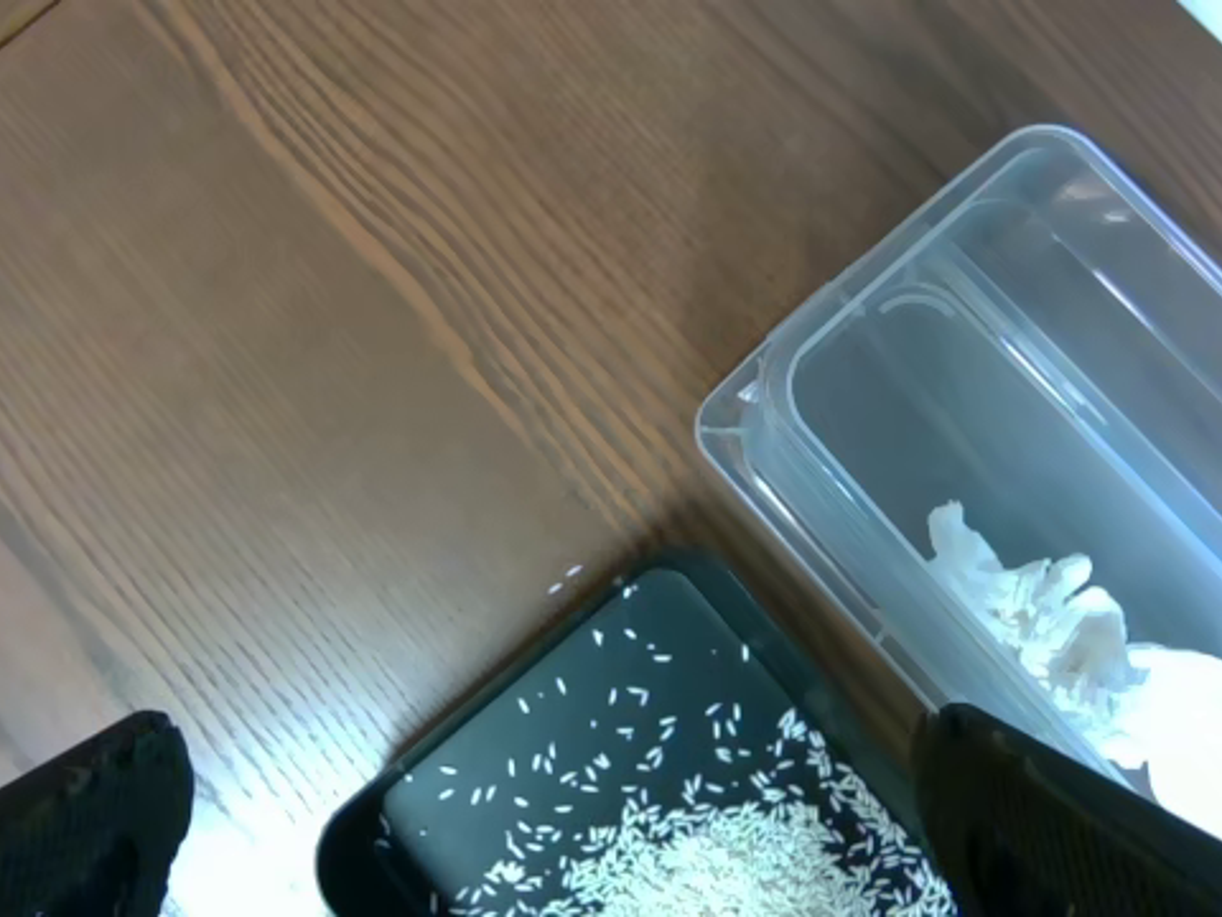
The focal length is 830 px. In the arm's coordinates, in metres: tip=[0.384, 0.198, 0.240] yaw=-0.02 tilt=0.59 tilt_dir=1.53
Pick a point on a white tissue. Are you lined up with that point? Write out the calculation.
White tissue: pixel (1159, 709)
Going straight down, the gripper lands at: (529, 619)
Gap right in the image ≈ 0.230 m
Gap up in the image ≈ -0.027 m
Image right, in the arm's axes = (cos(yaw), sin(yaw)) = (cos(-0.02), sin(-0.02)) = (1.000, -0.020)
Image up, in the arm's axes = (-sin(yaw), cos(yaw)) = (0.020, 1.000)
Move = gap right × image right + gap up × image up = 0.230 × (1.000, -0.020) + (-0.027) × (0.020, 1.000) = (0.229, -0.032) m
Target = tip + move = (0.384, 0.198) + (0.229, -0.032) = (0.613, 0.166) m
Length of the move = √(0.229² + (-0.032)²) = 0.231 m
Lined up (within 0.02 m)? 0.231 ≥ 0.02, so no
